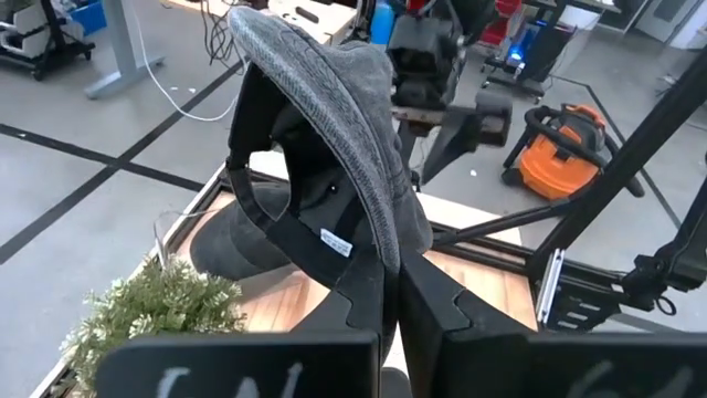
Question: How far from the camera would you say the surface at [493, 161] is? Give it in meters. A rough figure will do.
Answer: 2.8 m

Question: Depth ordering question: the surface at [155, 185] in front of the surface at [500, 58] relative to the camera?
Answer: Yes

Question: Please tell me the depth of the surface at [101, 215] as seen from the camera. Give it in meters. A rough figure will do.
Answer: 1.7 m

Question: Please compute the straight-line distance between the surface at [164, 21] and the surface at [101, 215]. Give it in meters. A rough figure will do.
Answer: 2.5 m

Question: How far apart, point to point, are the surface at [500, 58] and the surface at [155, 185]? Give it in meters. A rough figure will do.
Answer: 4.0 m

